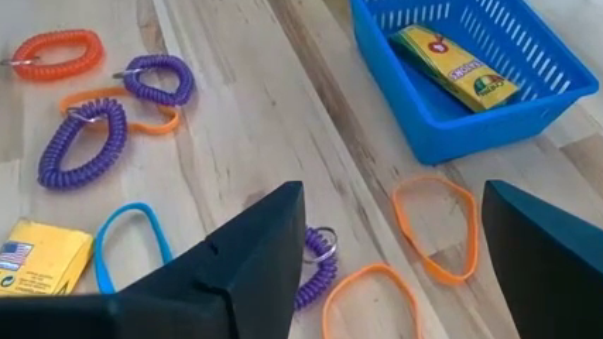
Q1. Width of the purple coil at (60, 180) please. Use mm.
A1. My estimate is 60mm.

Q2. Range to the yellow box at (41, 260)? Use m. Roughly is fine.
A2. Roughly 0.22m from the viewpoint.

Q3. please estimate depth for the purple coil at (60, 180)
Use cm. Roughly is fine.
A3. 25cm.

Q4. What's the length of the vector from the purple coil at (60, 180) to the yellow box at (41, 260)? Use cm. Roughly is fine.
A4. It's about 5cm.

